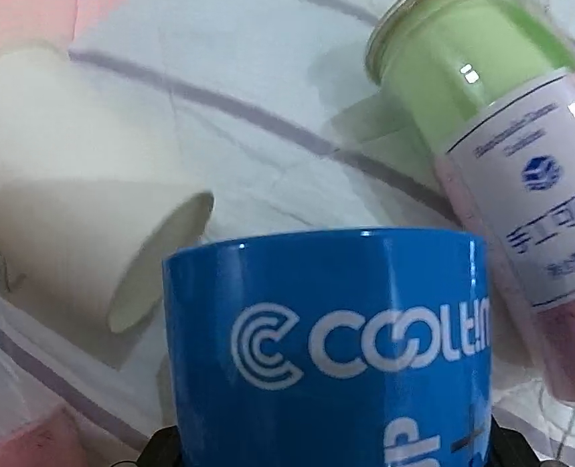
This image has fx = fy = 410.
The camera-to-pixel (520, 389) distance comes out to 126 millimetres.
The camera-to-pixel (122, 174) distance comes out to 100 millimetres.
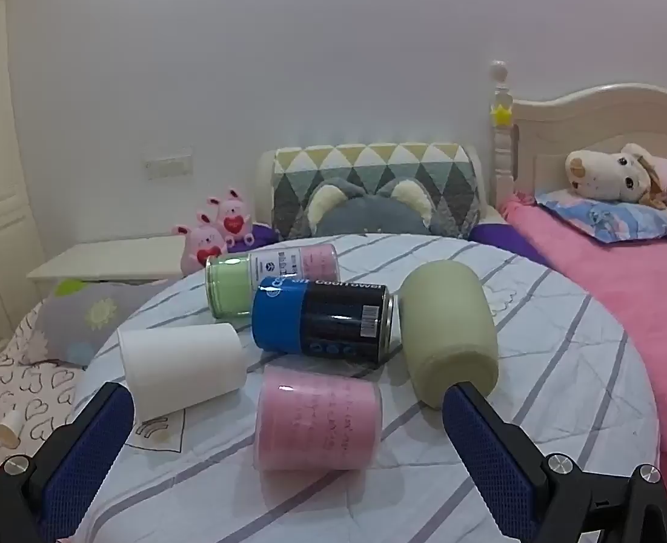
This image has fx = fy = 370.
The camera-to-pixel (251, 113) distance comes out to 1265 millimetres.
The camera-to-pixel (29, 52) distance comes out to 1151 millimetres.
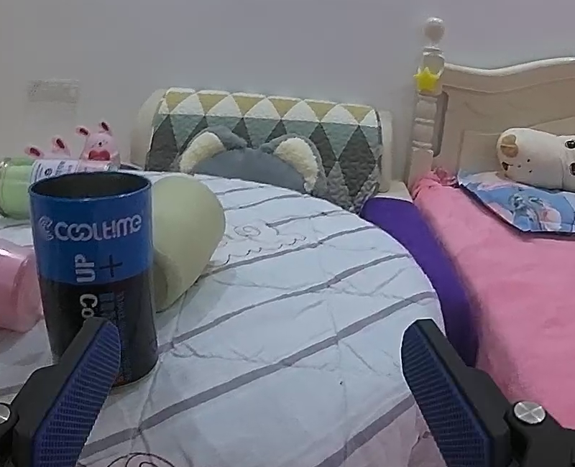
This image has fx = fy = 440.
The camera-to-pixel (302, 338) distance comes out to 287 millimetres.
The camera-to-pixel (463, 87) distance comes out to 1232 millimetres.
